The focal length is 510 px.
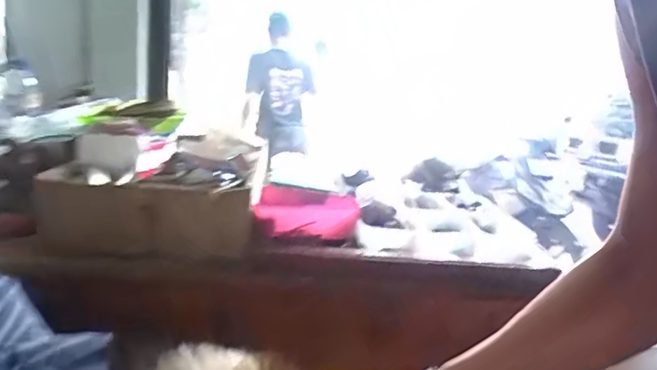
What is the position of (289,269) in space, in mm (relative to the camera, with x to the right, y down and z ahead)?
(-55, 120, 725)

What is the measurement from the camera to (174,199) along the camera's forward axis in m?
0.735

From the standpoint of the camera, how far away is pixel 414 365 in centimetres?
83.0

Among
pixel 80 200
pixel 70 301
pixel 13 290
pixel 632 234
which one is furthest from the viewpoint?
pixel 70 301

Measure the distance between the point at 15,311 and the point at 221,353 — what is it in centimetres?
22.7

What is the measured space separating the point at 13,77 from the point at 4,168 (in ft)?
1.112

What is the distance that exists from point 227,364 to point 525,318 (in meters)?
0.344

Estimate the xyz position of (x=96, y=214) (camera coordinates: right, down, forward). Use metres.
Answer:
(-0.323, 0.041, 0.713)

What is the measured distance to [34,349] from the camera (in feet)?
1.668

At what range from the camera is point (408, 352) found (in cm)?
82.0

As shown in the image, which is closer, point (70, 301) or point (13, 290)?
point (13, 290)

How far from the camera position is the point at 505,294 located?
82.2 centimetres

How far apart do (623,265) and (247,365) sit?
42.2 cm

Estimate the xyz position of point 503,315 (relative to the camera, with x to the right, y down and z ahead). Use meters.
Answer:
(0.285, 0.213, 0.833)

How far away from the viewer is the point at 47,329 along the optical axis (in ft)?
1.739

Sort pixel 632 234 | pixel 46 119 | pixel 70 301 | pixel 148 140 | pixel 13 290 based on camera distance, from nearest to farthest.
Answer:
pixel 632 234, pixel 13 290, pixel 70 301, pixel 148 140, pixel 46 119

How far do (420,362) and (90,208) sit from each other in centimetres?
55.5

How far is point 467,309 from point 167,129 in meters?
0.608

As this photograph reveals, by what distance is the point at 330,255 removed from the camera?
74.1cm

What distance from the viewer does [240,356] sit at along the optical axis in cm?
61.2

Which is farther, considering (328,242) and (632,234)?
(328,242)

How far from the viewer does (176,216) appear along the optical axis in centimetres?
75.1
